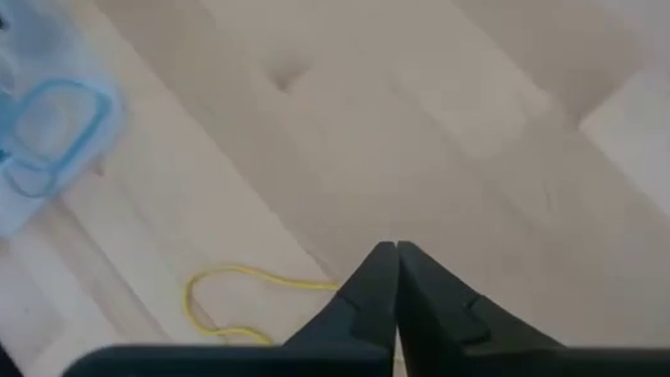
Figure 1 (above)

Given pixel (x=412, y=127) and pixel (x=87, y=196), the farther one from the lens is pixel (x=87, y=196).
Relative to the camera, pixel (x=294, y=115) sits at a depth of 22.3 cm.
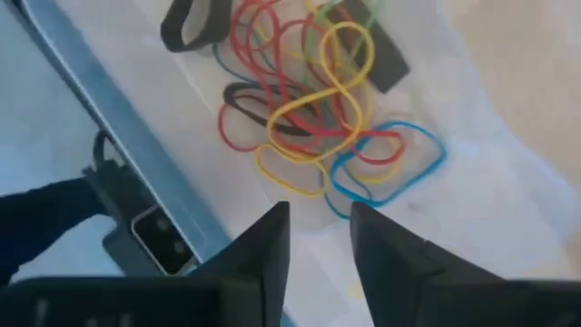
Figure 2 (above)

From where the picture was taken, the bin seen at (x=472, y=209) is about 18.7 cm away.
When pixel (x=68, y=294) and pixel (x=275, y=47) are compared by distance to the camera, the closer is pixel (x=68, y=294).
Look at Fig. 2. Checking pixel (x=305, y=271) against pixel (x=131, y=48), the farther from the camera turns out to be pixel (x=305, y=271).
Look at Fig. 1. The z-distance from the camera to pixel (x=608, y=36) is 18.9 cm.
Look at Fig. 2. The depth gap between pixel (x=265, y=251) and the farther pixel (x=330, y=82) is 10.8 cm.
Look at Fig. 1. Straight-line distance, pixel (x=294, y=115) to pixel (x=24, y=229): 18.3 cm.
